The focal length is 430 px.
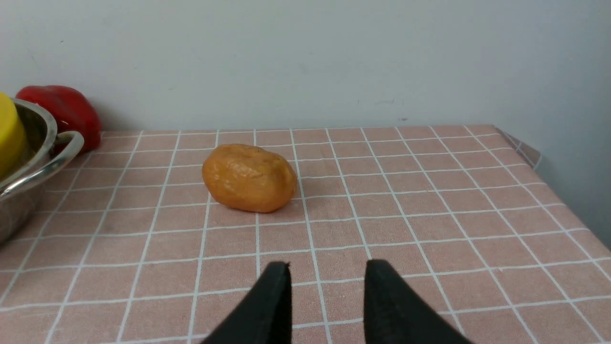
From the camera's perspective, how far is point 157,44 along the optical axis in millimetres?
518

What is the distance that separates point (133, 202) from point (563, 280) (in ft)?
1.30

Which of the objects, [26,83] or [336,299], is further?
[26,83]

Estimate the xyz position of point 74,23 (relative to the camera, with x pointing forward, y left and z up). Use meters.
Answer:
(0.496, 0.274, 0.179)

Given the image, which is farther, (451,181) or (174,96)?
(174,96)

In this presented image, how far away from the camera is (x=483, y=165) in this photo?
0.51 meters

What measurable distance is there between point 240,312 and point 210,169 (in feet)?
1.10

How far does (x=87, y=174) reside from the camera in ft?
1.56

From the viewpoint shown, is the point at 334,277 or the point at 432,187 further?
the point at 432,187

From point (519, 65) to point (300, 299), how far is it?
0.44 m

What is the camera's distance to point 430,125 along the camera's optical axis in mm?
610

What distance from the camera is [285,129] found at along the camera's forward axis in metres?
0.58

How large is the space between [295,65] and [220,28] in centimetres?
9.9

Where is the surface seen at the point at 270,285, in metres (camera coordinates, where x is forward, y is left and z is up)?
(0.099, 0.010, -0.024)

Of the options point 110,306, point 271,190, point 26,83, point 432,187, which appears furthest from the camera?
point 26,83

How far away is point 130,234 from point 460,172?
13.91 inches

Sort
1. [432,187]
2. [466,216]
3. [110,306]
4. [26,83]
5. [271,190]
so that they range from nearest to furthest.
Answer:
[110,306] < [271,190] < [466,216] < [432,187] < [26,83]

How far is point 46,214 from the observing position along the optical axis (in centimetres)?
41.6

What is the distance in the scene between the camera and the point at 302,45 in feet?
1.75

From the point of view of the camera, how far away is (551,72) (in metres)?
0.58

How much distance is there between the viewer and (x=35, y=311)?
32.0 centimetres

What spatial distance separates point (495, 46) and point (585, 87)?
154 millimetres

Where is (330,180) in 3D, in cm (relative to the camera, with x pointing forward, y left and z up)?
(47.7, -1.7, -0.1)
